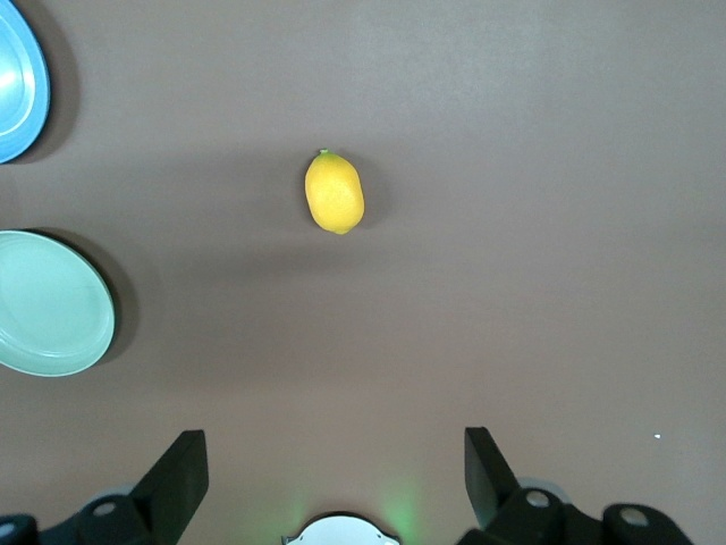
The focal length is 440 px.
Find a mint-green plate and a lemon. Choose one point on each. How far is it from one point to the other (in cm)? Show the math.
Mint-green plate: at (57, 303), depth ≈ 55.2 cm
Lemon: at (334, 192), depth ≈ 45.0 cm
Gap in the image plane ≈ 37.9 cm
Depth gap = 55.2 - 45.0 = 10.2 cm
Distance = √(gap in the image plane² + depth gap²) = √(37.9² + 10.2²) = 39.2 cm
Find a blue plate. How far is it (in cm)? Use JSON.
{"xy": [24, 70], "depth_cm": 45.4}
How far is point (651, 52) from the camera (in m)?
0.46
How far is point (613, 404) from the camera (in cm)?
61.5
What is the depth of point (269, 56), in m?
0.46
